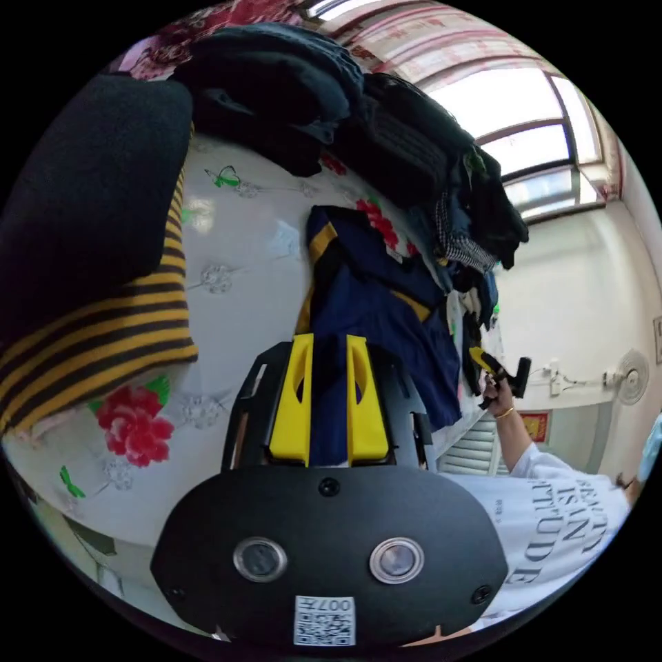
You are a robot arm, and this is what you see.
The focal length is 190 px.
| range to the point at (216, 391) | 159 millimetres |
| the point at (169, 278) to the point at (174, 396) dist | 102 millimetres |
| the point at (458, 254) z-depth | 445 millimetres |
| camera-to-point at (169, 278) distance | 108 millimetres |
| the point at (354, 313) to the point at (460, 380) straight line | 578 millimetres |
